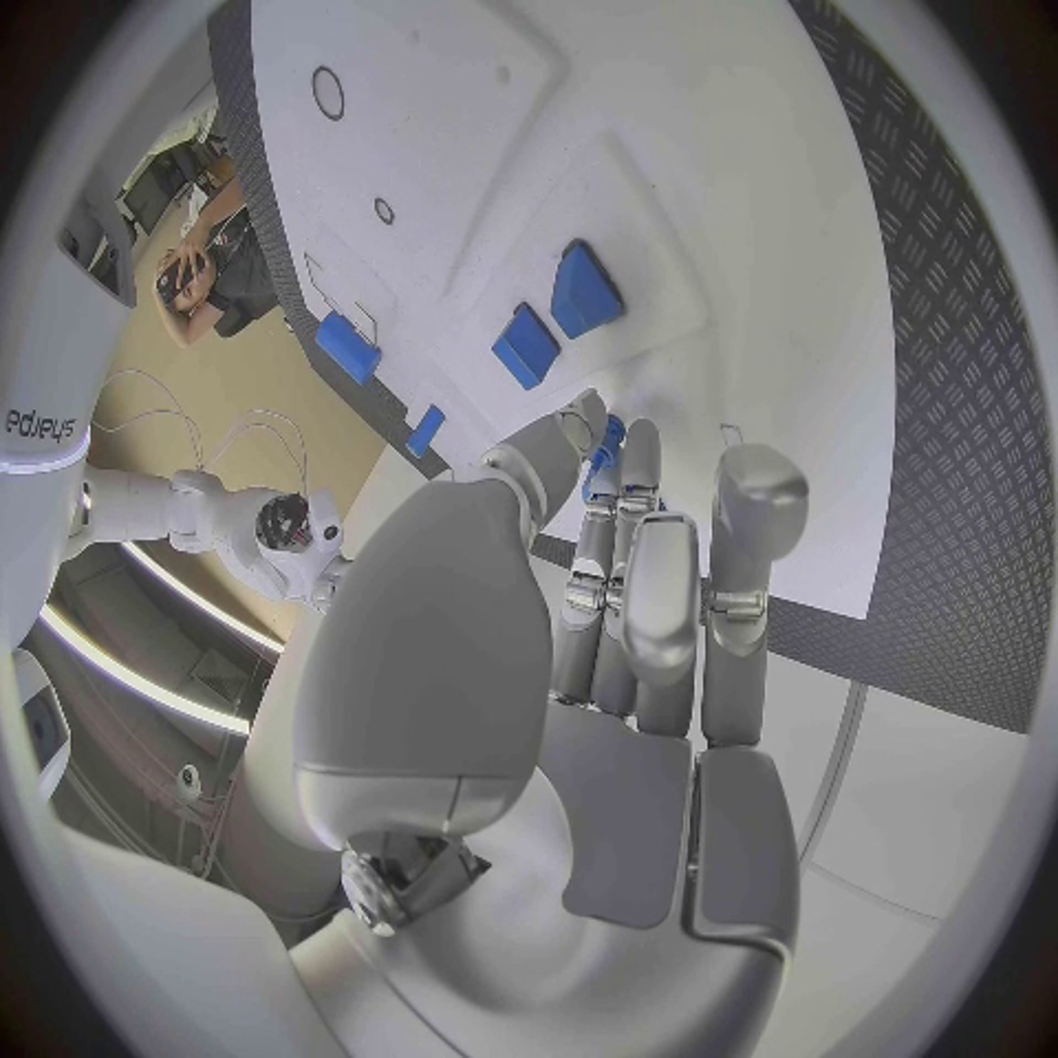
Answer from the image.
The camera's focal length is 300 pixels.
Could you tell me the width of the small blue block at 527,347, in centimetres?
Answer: 2.0 centimeters
